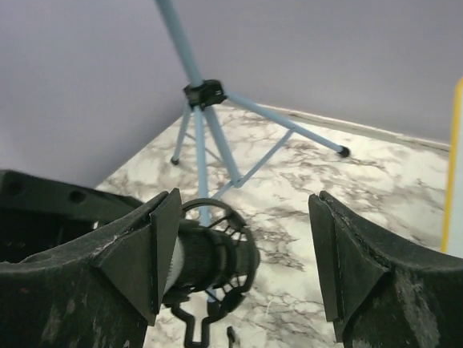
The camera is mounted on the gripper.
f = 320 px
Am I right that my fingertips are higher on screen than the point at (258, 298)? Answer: Yes.
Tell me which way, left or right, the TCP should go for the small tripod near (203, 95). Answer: Left.
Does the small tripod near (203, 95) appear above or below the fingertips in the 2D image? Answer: Above.
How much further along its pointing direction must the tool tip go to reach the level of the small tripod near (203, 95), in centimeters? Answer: 27.4cm.
